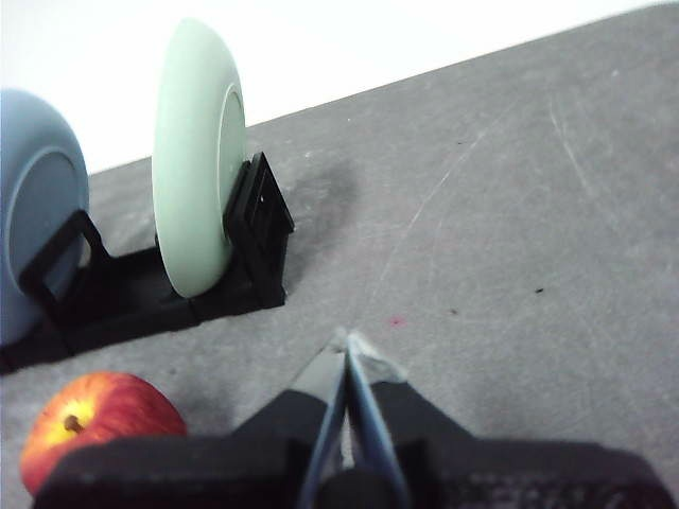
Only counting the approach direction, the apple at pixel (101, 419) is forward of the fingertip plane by 0.063 metres.
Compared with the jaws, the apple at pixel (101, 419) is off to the left.
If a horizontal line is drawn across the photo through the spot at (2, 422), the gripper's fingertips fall above it.
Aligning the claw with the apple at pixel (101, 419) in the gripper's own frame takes 0.113 metres to the left and 0.079 metres down.
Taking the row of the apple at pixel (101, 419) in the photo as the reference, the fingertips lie above it.
